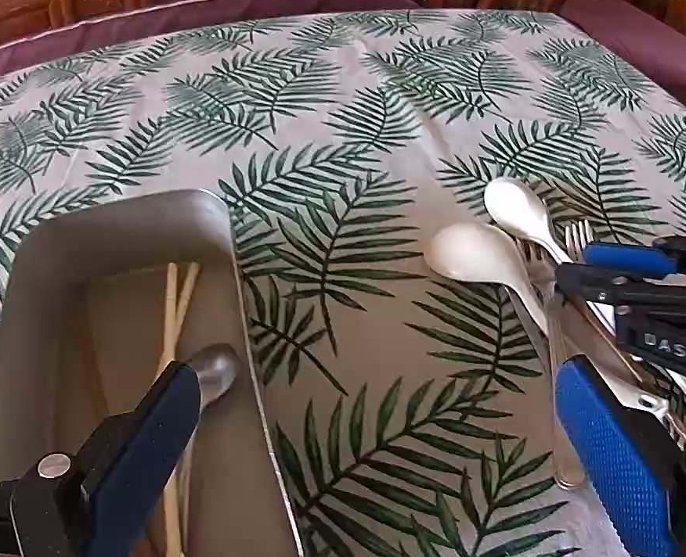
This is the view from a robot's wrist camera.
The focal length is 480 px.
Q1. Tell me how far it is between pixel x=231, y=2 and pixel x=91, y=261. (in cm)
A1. It's about 91.2 cm.

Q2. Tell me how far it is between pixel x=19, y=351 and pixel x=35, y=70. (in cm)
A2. It's about 50.5 cm.

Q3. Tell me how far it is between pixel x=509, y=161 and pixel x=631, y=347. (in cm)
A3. It's about 21.9 cm.

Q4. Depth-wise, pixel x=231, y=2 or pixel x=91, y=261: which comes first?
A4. I'd say pixel x=91, y=261.

